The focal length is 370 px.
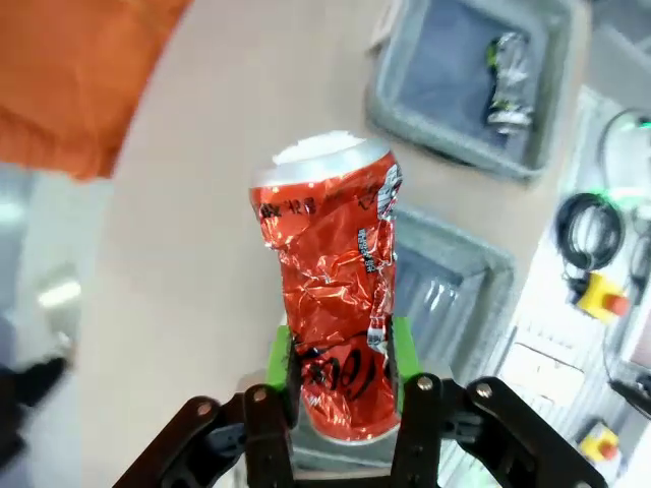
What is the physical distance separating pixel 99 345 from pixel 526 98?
0.72 m

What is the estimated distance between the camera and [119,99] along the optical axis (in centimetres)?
45.0

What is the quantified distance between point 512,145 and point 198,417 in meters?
0.48

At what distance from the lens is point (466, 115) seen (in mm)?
440

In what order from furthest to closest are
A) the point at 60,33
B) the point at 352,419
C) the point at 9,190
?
the point at 9,190 > the point at 60,33 > the point at 352,419

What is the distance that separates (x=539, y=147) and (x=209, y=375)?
1.720 feet

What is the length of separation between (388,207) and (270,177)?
41 millimetres

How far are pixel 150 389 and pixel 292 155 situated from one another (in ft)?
1.66

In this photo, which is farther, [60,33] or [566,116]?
[566,116]

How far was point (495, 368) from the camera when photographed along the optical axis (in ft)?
2.01

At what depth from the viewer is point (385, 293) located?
5.22 inches

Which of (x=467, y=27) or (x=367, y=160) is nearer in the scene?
(x=367, y=160)

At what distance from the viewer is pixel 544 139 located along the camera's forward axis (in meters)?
0.38

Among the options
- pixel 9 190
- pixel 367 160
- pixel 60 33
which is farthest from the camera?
pixel 9 190

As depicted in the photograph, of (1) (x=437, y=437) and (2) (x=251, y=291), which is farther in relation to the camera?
(2) (x=251, y=291)

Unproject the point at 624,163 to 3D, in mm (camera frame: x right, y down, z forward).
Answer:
(555, -161, 514)

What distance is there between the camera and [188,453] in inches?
3.43

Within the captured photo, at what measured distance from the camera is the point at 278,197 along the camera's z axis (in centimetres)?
11.0

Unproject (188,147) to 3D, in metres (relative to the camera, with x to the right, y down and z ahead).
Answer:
(-0.183, -0.135, 0.455)

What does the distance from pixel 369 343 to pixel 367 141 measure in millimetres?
72

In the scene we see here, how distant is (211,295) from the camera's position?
46.9 centimetres

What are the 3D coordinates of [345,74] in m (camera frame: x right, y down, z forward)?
(0.025, -0.229, 0.446)

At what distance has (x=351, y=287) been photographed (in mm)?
126
